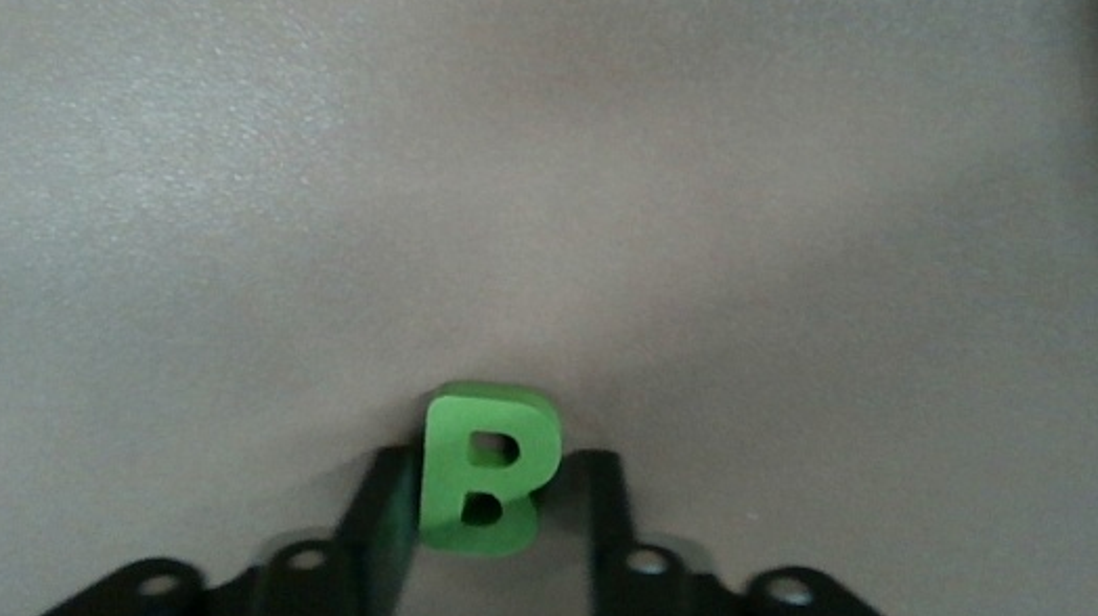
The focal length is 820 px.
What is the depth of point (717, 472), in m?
0.158
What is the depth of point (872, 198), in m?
0.149
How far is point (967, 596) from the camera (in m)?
0.163
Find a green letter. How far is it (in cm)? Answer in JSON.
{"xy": [476, 510], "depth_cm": 15.4}
